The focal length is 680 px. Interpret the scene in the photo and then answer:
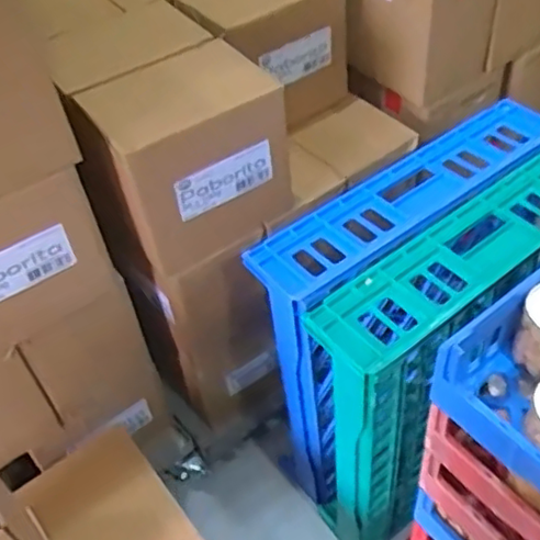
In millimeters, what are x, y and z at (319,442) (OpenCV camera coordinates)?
(102, 348, 1384)

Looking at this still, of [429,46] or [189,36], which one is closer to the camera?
[189,36]

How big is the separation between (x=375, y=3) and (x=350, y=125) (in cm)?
27.6

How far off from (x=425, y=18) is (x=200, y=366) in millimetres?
828

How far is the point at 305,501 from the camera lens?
1593 mm

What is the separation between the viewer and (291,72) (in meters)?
1.357

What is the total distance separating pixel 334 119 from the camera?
1503 mm

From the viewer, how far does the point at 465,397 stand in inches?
34.96

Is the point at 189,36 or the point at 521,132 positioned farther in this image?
the point at 521,132

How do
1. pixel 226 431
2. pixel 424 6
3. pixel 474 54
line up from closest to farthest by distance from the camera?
1. pixel 424 6
2. pixel 474 54
3. pixel 226 431

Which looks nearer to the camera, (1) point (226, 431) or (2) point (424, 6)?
(2) point (424, 6)

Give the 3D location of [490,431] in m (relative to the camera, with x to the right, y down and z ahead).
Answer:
(0.290, 0.213, 0.887)

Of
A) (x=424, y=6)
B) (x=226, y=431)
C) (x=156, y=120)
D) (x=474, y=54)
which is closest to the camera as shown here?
(x=156, y=120)

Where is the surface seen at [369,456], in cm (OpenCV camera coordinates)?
(16.5, 30.7, 113.0)

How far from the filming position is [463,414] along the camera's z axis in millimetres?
904

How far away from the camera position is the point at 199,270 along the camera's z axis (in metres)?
1.240

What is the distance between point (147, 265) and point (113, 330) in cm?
15.0

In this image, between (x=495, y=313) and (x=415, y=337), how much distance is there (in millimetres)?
124

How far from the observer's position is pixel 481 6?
4.444 feet

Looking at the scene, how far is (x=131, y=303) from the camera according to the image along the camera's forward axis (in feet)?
4.059

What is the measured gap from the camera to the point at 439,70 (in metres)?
1.406

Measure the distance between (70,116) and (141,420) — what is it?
721 millimetres

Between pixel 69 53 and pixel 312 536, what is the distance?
114.8 centimetres
